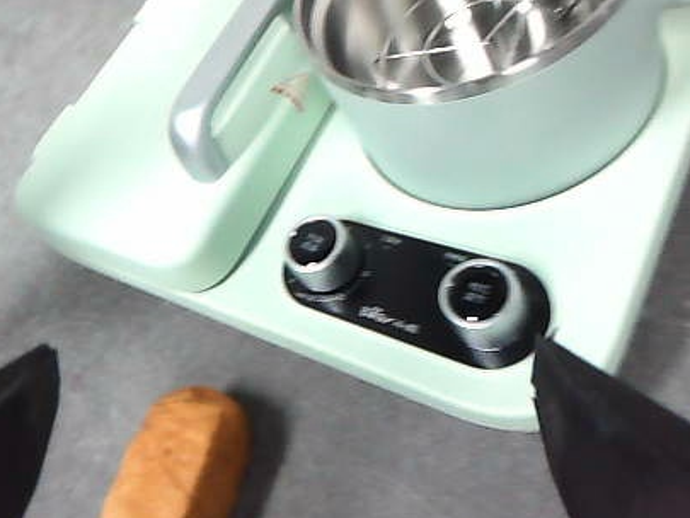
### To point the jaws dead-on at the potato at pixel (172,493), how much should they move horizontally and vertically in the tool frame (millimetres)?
left 57, then down 190

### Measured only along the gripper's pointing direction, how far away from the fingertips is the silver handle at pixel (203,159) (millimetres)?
267

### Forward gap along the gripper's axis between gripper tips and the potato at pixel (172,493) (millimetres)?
175

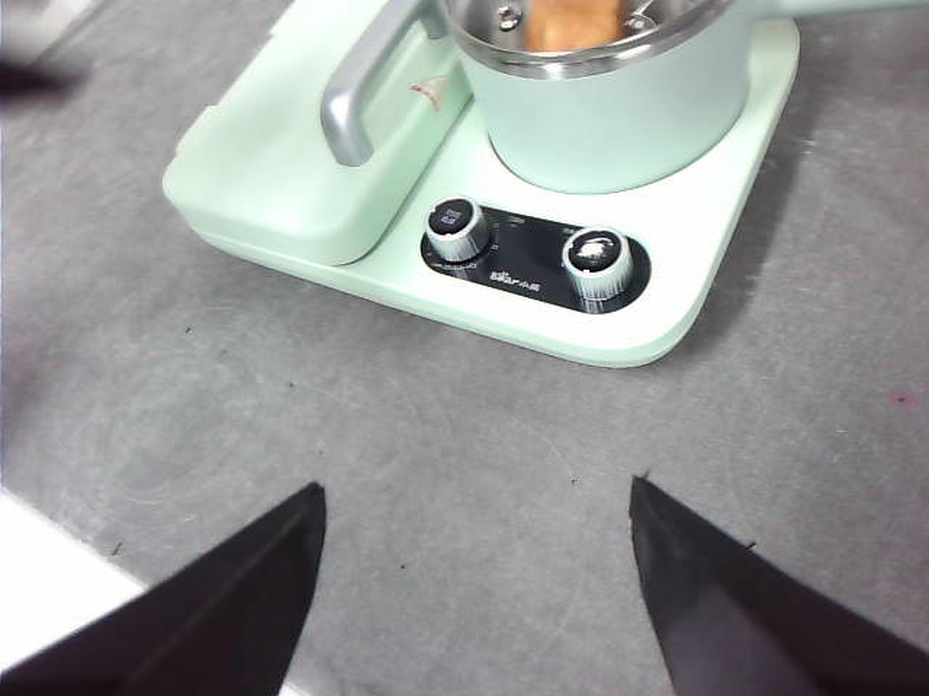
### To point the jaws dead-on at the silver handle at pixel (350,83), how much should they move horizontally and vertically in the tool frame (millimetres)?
left 70, then up 76

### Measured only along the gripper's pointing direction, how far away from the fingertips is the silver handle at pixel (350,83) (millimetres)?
288

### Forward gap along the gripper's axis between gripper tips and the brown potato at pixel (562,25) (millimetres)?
257

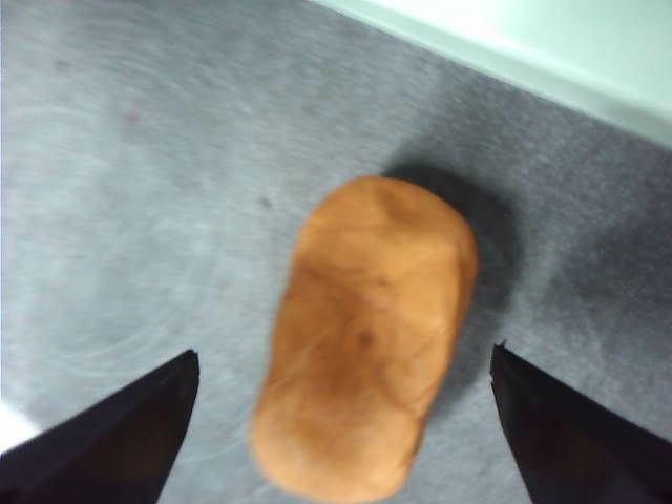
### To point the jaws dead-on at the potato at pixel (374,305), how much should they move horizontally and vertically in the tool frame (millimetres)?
right 6, then up 18

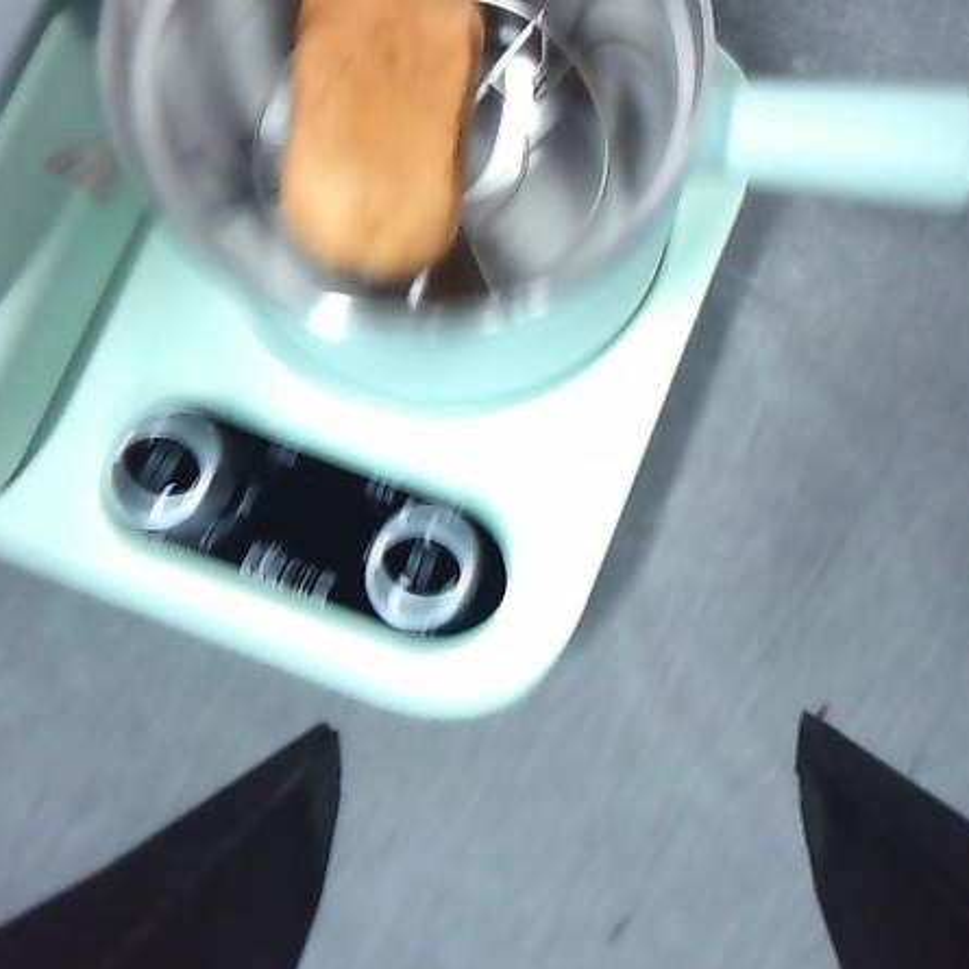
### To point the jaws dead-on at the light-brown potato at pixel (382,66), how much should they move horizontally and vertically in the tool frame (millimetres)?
left 49, then up 89

